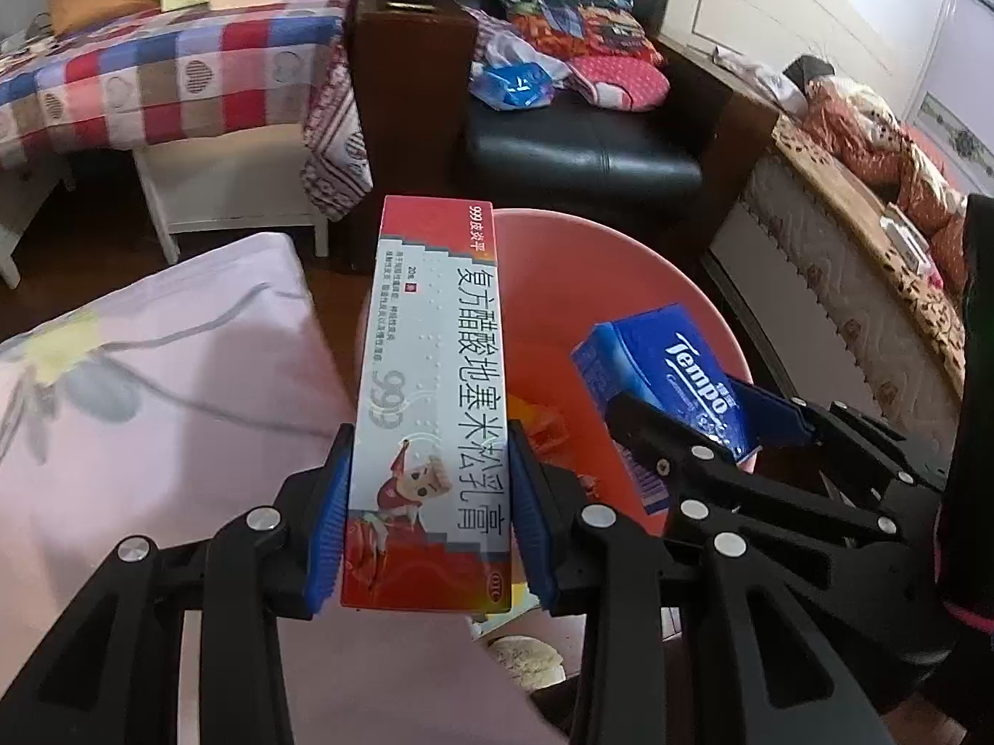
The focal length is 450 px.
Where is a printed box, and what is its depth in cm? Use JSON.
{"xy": [426, 542], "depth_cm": 9.5}
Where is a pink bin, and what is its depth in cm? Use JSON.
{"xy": [571, 273], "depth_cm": 30.9}
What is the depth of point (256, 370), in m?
0.22
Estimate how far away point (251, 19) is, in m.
0.55
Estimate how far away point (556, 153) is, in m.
0.73
